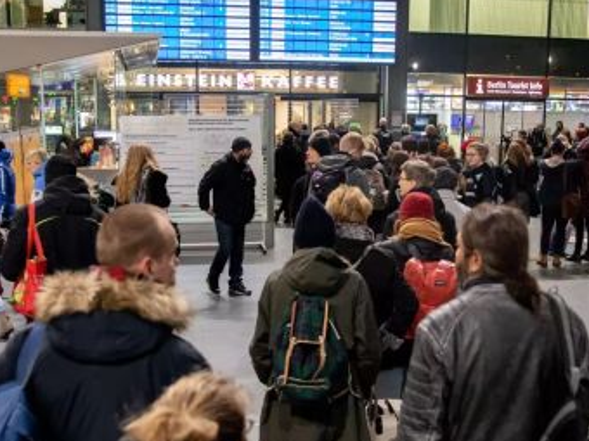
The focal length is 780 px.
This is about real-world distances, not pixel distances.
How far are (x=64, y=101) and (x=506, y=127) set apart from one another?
13.2m

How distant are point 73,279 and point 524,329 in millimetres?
1203

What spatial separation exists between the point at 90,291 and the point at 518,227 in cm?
119

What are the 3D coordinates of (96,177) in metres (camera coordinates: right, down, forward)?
(-2.58, -0.56, 10.27)

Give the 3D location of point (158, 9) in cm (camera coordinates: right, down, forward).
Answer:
(-234, -365, 1366)

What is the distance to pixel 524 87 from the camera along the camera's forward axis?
2023 centimetres

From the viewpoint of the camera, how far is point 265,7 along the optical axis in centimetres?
1397

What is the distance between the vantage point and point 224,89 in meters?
15.6

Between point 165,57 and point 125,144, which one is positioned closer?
point 125,144

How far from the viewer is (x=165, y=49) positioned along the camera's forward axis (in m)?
13.6

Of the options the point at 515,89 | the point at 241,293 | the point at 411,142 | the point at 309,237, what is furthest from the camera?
the point at 515,89

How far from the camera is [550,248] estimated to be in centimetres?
1012

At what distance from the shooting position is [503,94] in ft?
66.1

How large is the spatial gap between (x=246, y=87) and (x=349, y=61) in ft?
7.35

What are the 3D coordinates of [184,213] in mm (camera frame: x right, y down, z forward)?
(-1428, -86, 10199)

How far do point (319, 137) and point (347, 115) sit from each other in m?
8.54

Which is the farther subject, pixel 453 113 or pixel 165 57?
pixel 453 113

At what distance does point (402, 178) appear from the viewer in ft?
18.1

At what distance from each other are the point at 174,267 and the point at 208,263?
25.5 ft

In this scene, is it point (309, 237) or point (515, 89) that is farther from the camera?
point (515, 89)

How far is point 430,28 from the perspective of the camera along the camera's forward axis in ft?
73.2

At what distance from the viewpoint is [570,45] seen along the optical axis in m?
22.9

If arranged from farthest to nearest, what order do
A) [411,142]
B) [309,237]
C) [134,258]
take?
1. [411,142]
2. [309,237]
3. [134,258]
